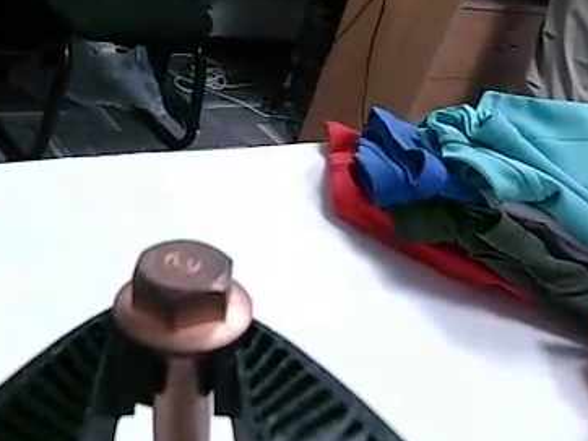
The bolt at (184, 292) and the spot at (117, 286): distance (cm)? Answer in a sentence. Measured point to point, the bolt at (184, 292) and the spot at (117, 286) are 26.8 cm apart.
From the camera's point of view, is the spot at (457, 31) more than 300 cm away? No.
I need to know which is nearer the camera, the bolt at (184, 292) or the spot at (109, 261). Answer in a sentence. Of the bolt at (184, 292) and the spot at (109, 261), nearest the camera position is the bolt at (184, 292).
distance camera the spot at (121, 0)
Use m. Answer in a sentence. The camera sees the spot at (121, 0) at a depth of 1.761 m.
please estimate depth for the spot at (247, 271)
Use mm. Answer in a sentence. From the viewpoint of this photo, the spot at (247, 271) is 420 mm away.
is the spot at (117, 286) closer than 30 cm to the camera No.
